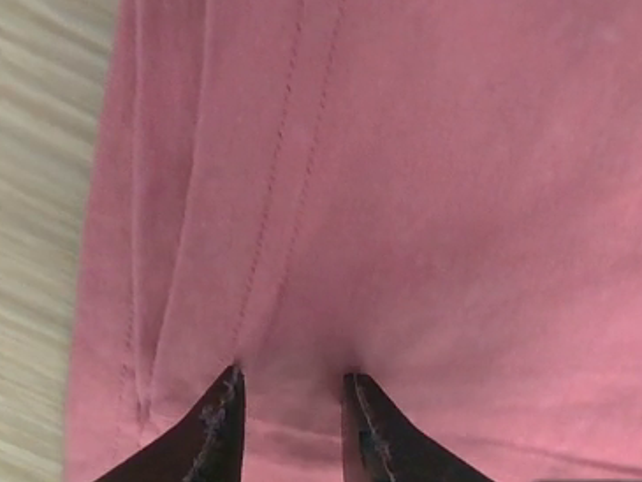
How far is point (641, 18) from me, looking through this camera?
Around 11.2 cm.
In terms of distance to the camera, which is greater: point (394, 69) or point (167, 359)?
Point (167, 359).
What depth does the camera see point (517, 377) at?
Around 14.2 cm.
